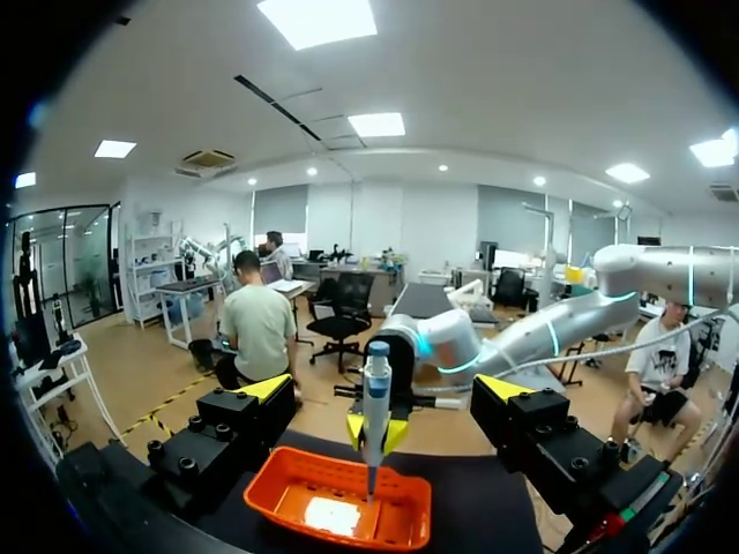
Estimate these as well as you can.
Q: In this picture, how far from the camera is the spot at pixel <311, 98>? Round it. Don't use digits.
A: One hundred seventy-six centimetres
Q: The spot at pixel <320, 208> vs the spot at pixel <450, 409>: how much deeper into the scene is the first? Round it. Don't use digits.
A: Three hundred forty-four centimetres
Q: The spot at pixel <211, 158> closer than the spot at pixel <560, 134>? True or false?
A: False
